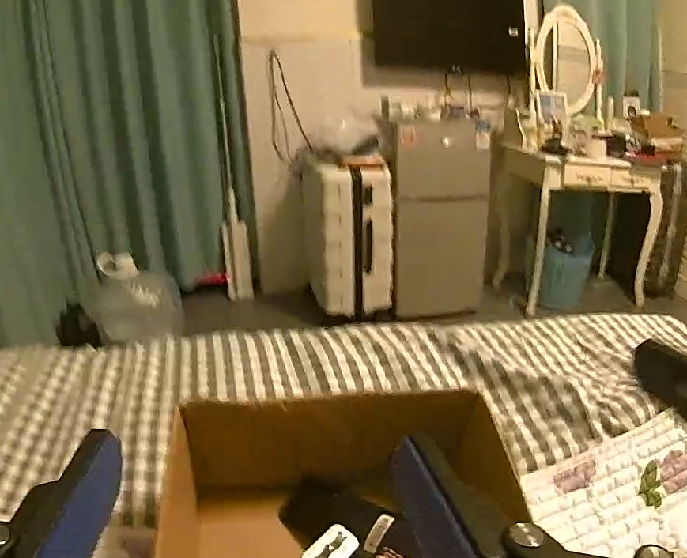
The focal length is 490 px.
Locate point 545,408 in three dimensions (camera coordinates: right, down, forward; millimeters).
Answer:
(209, 124, 451)

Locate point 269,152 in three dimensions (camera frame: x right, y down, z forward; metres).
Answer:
(-0.310, -0.560, 2.072)

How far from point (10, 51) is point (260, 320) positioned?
1.614 m

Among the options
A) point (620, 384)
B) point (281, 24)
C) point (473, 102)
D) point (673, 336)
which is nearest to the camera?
point (620, 384)

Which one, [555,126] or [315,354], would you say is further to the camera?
[555,126]

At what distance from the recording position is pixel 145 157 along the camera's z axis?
79.26 inches

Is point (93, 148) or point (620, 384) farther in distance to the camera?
point (93, 148)

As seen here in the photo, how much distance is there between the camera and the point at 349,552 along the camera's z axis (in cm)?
27.6

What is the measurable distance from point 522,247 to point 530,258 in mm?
210

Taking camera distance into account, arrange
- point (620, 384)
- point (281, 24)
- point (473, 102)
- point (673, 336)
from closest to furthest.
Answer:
point (620, 384) → point (673, 336) → point (281, 24) → point (473, 102)

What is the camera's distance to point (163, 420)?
41.9cm

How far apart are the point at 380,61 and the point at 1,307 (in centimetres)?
178.3

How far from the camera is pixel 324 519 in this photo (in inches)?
12.95

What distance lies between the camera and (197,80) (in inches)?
76.22

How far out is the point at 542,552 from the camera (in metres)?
0.071

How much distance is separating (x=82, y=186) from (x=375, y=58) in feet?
4.694

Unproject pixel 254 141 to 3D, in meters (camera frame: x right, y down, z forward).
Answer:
(-0.373, -0.605, 2.051)

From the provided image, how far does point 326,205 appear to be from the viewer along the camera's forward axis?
5.726ft

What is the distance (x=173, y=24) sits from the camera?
5.983 ft

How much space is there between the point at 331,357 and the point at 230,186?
1773 mm

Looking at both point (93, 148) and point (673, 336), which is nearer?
point (673, 336)

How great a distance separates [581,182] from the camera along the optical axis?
183.2cm

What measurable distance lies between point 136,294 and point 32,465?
3.992ft
